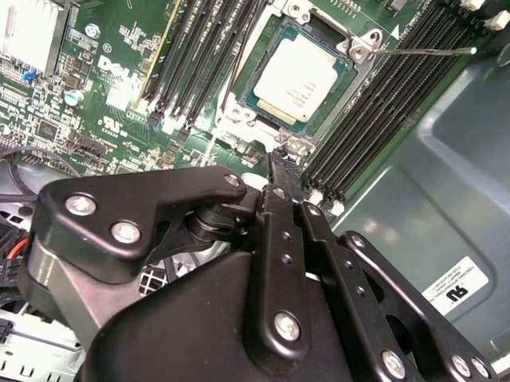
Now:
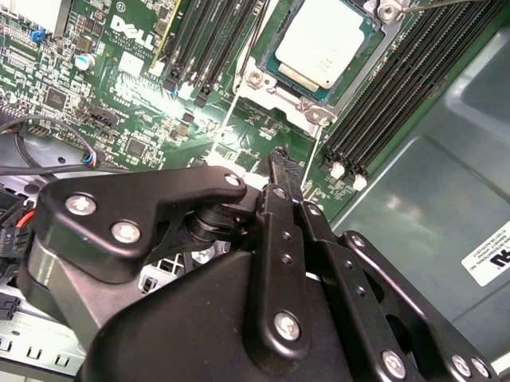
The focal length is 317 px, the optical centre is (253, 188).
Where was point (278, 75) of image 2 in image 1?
[257, 109]
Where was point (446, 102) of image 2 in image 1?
[418, 133]
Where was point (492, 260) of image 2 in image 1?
[447, 295]
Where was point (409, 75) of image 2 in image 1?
[382, 108]
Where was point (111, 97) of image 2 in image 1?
[100, 129]
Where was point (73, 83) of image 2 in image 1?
[63, 116]
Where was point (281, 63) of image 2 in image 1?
[260, 99]
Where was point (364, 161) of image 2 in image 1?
[342, 187]
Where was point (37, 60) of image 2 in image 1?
[29, 96]
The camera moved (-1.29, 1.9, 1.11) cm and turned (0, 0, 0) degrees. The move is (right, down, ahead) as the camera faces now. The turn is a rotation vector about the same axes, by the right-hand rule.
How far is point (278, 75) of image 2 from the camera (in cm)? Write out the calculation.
Match in image 1: (257, 109)
Lens distortion: small
Corrected for the turn = (257, 109) rotated by (0, 0, 0) degrees = (257, 109)
Parallax in y = 109 − 75 = 34 px
Pixels from centre = 109 − 188 = -79 px
Depth = (focal length × move down − pixels from centre × move ahead) ÷ parallax = (317 × 1.9 − (-79) × 1.11) ÷ 34 = (602.3 − (-87.69)) ÷ 34 = 689.99 ÷ 34 = 20.3 cm
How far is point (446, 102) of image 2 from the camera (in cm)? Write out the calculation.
Match in image 1: (418, 133)
Lens distortion: small
Corrected for the turn = (418, 133) rotated by (0, 0, 0) degrees = (418, 133)
Parallax in y = 133 − 102 = 31 px
Pixels from centre = 133 − 188 = -55 px
Depth = (focal length × move down − pixels from centre × move ahead) ÷ parallax = (317 × 1.9 − (-55) × 1.11) ÷ 31 = (602.3 − (-61.05)) ÷ 31 = 663.35 ÷ 31 = 21.4 cm
